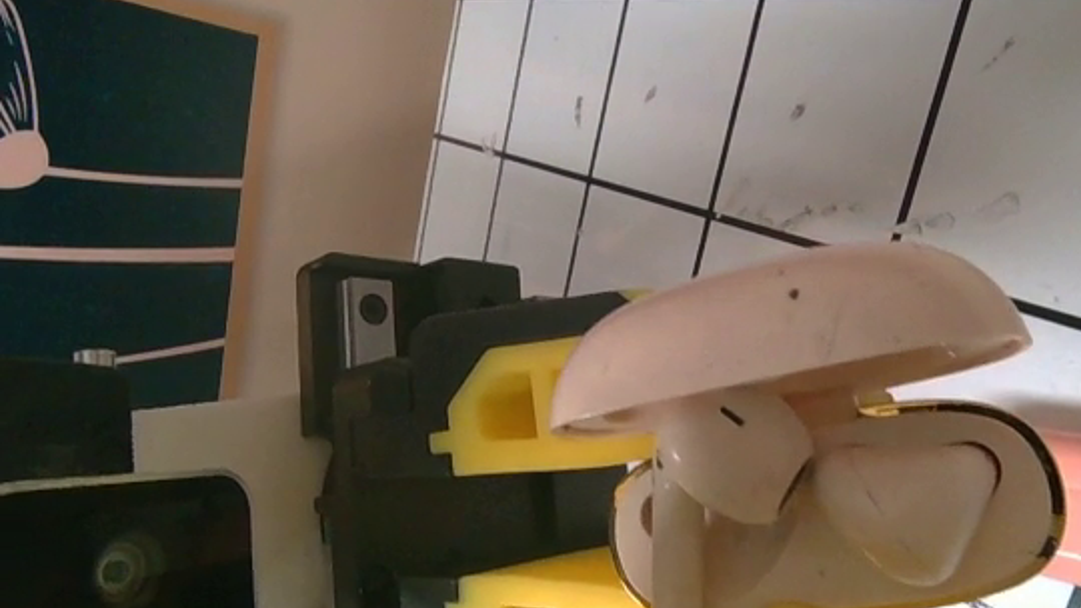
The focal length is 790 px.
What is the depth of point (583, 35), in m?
0.45
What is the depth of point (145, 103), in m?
0.54
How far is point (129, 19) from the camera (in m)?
0.52
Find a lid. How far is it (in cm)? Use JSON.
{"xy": [865, 317], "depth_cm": 7.5}
